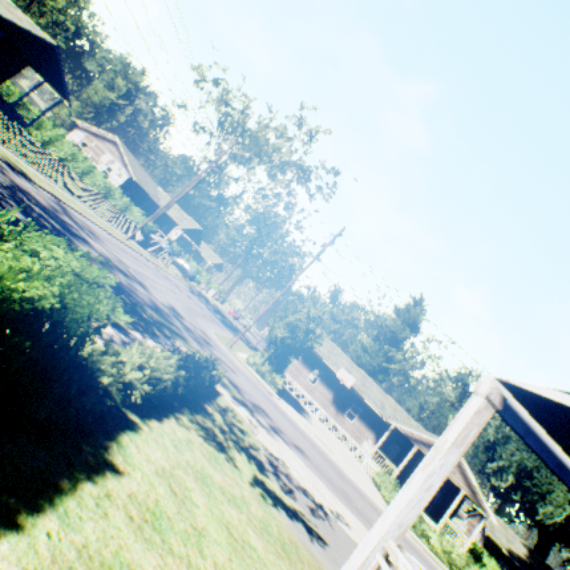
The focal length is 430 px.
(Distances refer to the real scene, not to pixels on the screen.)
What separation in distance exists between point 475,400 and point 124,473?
496cm

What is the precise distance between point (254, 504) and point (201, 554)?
3.49 metres

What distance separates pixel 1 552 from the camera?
13.2ft

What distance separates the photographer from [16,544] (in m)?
4.20

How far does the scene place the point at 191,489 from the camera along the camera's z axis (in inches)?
311

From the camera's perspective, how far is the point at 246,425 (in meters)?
15.2

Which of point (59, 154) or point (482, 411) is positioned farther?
point (59, 154)

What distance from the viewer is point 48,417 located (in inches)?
227

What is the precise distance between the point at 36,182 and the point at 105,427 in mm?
17918

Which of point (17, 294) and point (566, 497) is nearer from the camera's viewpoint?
point (17, 294)

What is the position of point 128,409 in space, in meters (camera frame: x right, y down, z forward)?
(-2.83, 2.21, 8.42)

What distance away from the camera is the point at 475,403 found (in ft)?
19.1

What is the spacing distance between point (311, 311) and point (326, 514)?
17.9 metres

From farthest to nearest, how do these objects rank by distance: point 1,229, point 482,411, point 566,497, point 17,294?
1. point 566,497
2. point 482,411
3. point 1,229
4. point 17,294

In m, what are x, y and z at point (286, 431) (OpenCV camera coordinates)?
(0.17, 6.76, 21.34)

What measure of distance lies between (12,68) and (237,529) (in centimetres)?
4184

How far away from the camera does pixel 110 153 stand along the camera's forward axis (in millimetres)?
54115

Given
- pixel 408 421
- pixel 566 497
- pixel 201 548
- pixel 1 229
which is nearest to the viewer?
pixel 1 229

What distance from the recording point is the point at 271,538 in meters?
9.05

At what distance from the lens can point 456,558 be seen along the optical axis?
28.6m

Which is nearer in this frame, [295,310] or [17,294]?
[17,294]

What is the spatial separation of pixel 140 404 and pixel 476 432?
604 centimetres

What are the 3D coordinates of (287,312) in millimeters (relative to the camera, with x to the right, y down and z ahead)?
(320, 1850, 31649)
